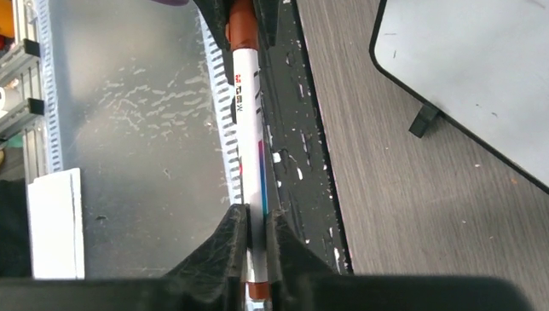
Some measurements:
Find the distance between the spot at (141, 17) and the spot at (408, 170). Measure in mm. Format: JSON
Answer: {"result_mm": 436}
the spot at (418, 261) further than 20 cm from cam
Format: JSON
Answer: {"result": true}
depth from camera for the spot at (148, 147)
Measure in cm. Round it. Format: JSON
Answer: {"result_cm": 51}
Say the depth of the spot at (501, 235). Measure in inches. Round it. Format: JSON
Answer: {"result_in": 12}
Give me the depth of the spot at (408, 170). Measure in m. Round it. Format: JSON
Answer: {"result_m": 0.34}
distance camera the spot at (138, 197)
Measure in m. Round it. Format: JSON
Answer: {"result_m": 0.52}
